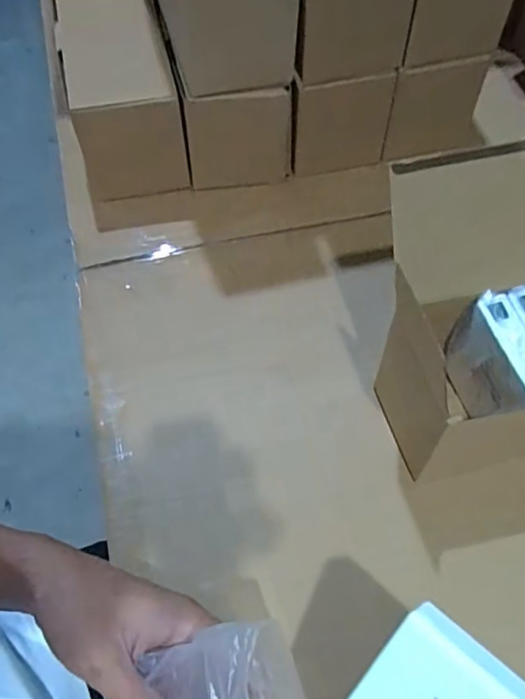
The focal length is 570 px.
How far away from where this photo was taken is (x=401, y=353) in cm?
39.5

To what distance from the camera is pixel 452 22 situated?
518mm

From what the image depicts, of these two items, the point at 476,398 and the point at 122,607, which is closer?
the point at 122,607

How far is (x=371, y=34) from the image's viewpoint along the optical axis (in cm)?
50.8

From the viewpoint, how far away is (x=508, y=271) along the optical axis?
37.8 centimetres

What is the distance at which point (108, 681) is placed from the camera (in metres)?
0.27

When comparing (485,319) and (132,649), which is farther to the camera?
(485,319)

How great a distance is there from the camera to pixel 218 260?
53.9 centimetres

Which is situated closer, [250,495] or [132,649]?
[132,649]

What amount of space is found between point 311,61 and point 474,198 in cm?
22.9

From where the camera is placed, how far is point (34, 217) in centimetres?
172.3

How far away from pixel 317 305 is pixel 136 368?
0.17 m

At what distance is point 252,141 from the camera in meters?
0.57

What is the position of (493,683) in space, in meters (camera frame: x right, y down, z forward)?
(0.088, 0.129, 0.198)

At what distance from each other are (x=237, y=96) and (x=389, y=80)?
0.464 ft

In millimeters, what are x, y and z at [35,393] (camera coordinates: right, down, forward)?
(-527, 117, 1348)

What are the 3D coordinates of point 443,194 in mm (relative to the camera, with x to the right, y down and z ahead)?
(112, -91, 359)

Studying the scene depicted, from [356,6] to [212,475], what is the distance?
38.6 cm

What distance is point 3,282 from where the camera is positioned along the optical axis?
63.40 inches

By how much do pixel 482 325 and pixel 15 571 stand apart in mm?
328

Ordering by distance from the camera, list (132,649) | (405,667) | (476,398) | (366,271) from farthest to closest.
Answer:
(366,271) > (476,398) > (132,649) > (405,667)

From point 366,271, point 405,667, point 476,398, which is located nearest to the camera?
point 405,667

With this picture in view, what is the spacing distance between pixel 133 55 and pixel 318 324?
34.3 centimetres
